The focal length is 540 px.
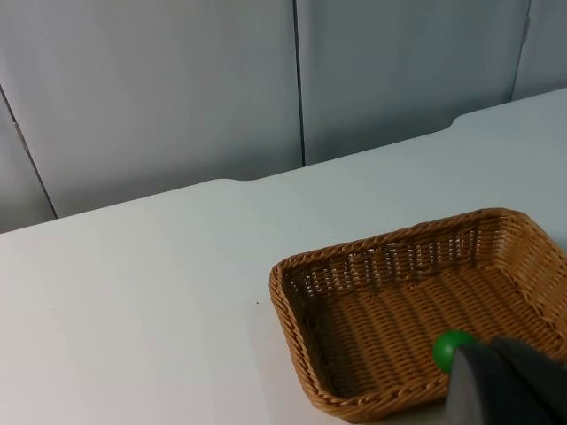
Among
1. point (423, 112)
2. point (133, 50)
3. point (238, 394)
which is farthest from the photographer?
point (423, 112)

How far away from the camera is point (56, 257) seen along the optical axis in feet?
2.331

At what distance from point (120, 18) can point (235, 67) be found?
160mm

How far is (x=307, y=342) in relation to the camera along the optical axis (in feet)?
1.671

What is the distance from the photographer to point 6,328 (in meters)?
0.615

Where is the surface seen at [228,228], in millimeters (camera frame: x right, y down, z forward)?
(-79, 9, 731)

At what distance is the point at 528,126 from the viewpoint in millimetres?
883

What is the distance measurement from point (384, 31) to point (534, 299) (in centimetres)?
43.7

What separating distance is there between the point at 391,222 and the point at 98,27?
0.438 metres

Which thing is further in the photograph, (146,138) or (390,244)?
(146,138)

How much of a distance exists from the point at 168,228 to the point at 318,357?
0.312 metres

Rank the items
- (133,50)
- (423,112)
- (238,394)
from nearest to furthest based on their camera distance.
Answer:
(238,394) → (133,50) → (423,112)

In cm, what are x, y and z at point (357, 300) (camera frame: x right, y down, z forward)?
(7.7, 8.5, 58.9)

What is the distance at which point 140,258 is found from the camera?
2.282 feet

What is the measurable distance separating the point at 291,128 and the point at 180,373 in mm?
432

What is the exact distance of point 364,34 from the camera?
30.87 inches

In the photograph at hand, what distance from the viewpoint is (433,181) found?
77.8 centimetres

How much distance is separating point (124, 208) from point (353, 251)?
0.375 metres

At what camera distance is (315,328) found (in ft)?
1.845

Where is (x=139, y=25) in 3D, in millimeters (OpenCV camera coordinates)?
(-182, -244, 679)

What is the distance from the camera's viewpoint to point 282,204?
765 millimetres

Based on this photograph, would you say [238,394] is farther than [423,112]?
No

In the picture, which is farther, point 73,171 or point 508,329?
point 73,171
